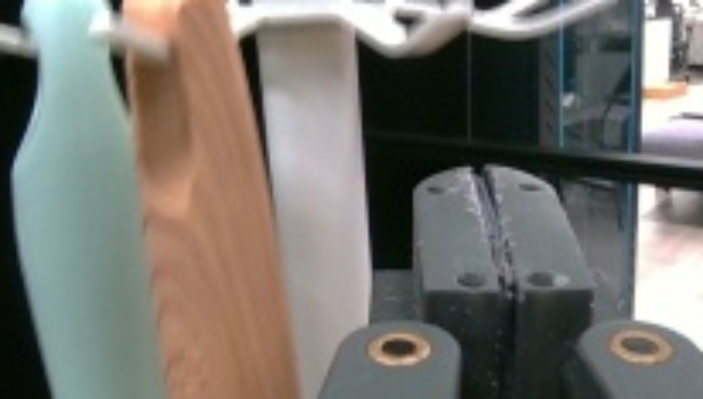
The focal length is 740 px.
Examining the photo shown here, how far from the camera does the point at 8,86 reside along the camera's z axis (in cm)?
110.5

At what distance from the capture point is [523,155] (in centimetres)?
119.3

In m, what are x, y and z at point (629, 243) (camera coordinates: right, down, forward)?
(0.790, 0.125, 2.020)

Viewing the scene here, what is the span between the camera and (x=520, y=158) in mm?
1197

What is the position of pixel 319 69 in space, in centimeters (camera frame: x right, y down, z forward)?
(-0.6, -2.6, 15.1)

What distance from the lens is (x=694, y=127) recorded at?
2.912 meters

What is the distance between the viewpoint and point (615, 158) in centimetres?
110.7

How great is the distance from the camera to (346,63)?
0.504 feet

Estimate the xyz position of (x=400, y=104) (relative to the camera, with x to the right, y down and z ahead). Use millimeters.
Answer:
(100, -183, 1424)

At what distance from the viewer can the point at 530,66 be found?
1402 millimetres

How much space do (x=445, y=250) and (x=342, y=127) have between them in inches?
2.75

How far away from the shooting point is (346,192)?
6.14 inches

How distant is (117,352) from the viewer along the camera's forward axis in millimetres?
134
